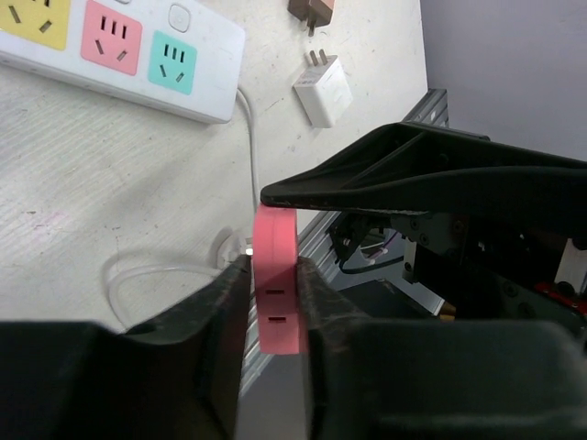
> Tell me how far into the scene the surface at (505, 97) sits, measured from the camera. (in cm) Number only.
61.2
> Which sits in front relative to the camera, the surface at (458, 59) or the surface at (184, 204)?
surface at (184, 204)
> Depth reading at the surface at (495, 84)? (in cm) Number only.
60.6
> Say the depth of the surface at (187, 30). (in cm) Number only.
25.4
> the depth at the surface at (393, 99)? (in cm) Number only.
54.7
